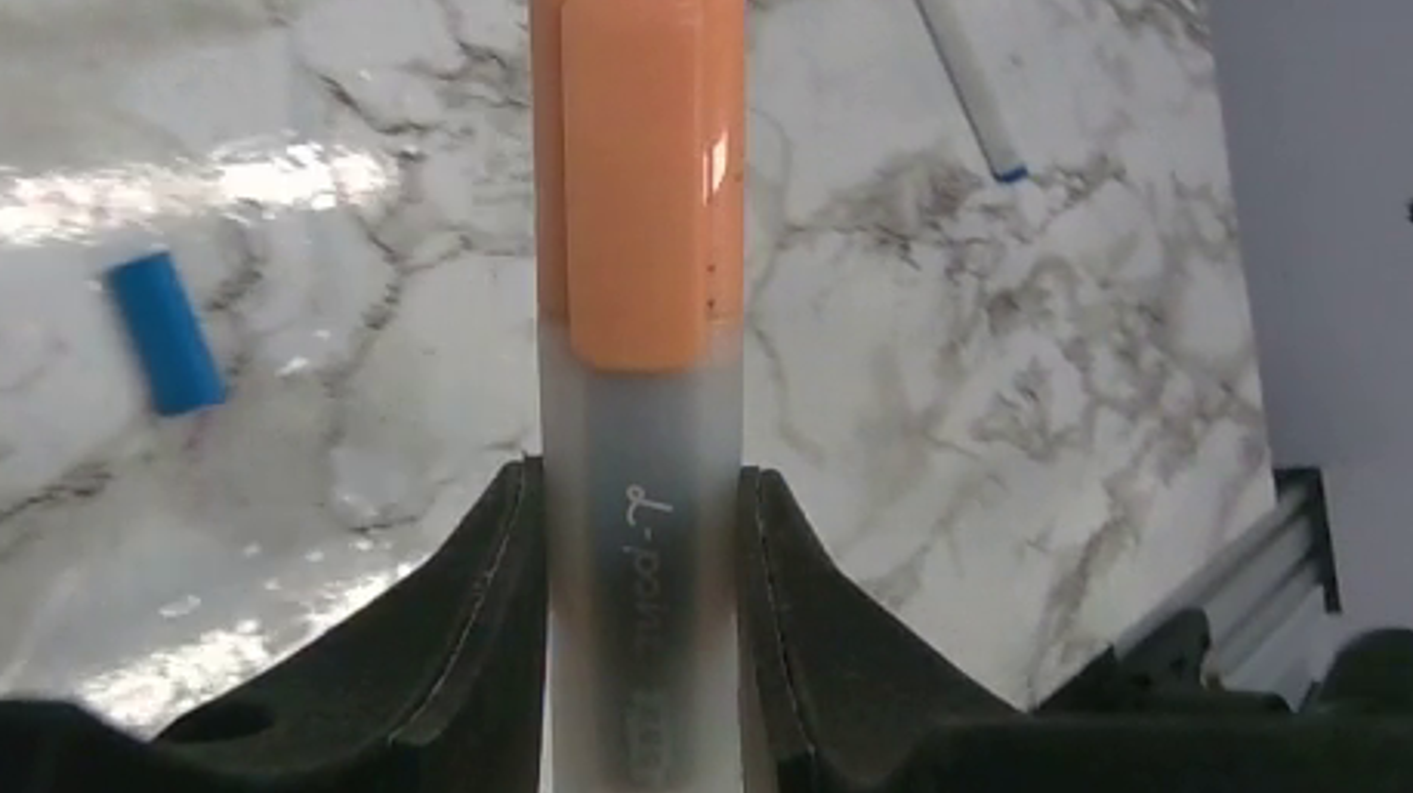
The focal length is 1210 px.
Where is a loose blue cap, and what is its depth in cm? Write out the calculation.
Pixel: (165, 334)
Opposite edges: (134, 260), (195, 409)
Size in the image = sqrt((195 - 134)^2 + (409 - 260)^2) = 161 px
True size: about 3.0 cm
Distance from the camera = focal length * true size / size in the image = 1210 * 3.0 / 161 = 22.5 cm
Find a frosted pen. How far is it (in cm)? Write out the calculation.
Pixel: (640, 776)
Opposite edges: (544, 430), (741, 430)
Size in the image = 741 - 544 = 197 px
True size: about 2.3 cm
Distance from the camera = focal length * true size / size in the image = 1210 * 2.3 / 197 = 14.1 cm
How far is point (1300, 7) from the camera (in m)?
0.702
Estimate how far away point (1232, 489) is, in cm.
65.6
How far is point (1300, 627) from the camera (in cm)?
71.5
